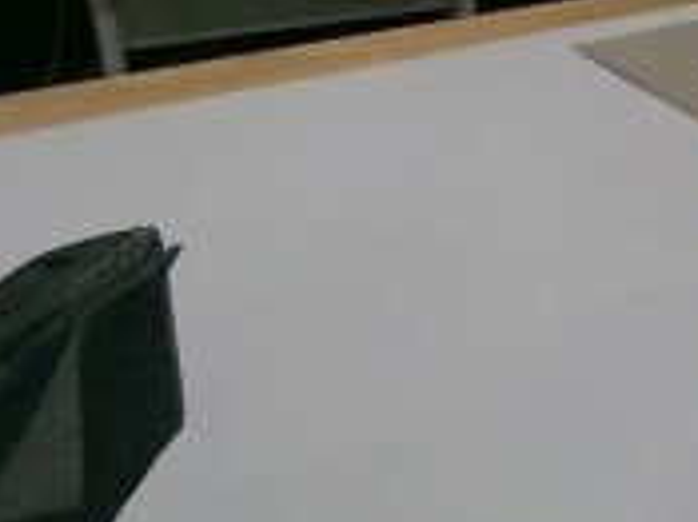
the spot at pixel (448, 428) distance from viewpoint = 10.1 in
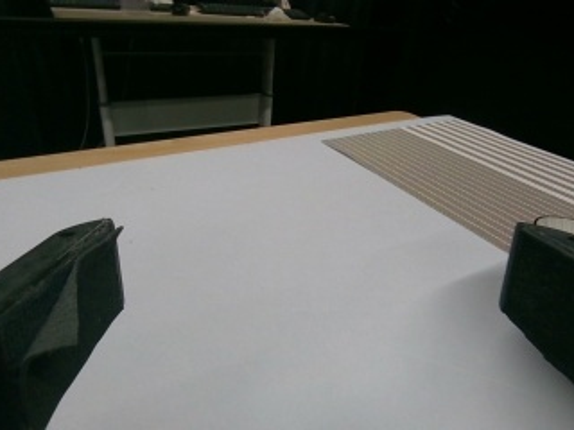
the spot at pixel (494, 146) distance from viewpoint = 22.1 in
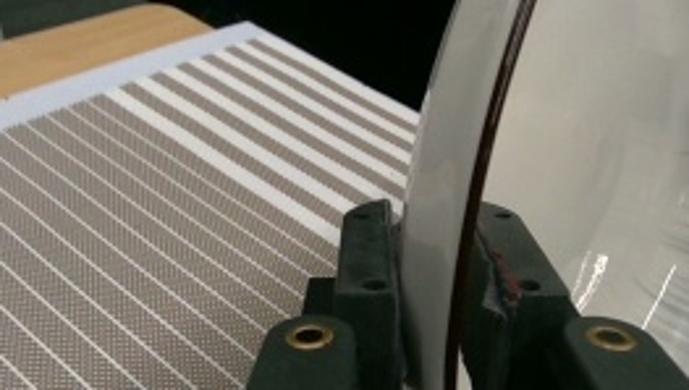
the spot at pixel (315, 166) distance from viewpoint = 13.1 in
